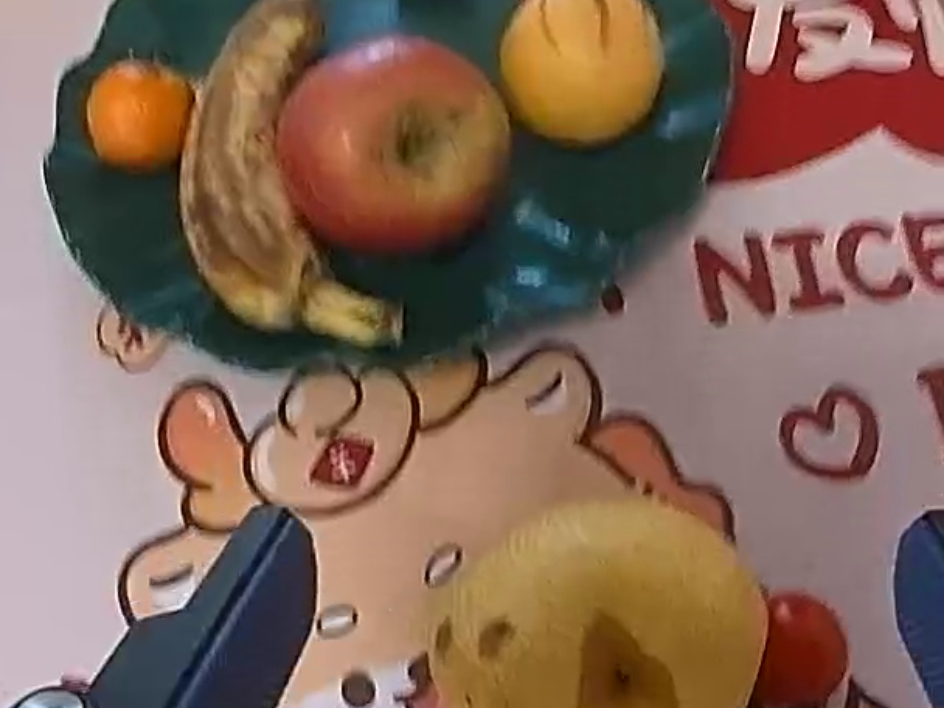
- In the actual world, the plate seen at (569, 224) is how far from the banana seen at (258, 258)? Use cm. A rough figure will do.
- That's roughly 10 centimetres.
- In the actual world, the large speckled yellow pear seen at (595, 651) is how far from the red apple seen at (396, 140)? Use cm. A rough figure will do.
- That's roughly 14 centimetres.
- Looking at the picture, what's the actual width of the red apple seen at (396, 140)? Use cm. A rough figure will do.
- I'd say 7 centimetres.
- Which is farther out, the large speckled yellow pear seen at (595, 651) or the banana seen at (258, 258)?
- The banana sits farther back.
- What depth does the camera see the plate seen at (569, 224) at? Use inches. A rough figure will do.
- 12 inches, roughly.
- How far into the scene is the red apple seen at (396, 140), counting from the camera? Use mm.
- 254 millimetres, roughly.
